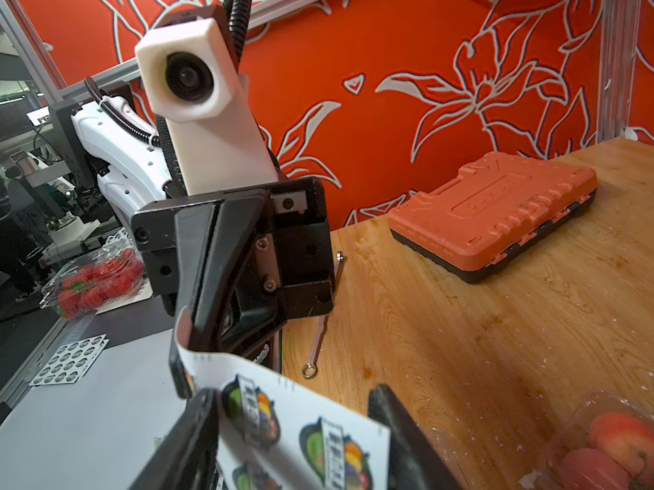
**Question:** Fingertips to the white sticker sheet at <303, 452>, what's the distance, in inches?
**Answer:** 0.7 in

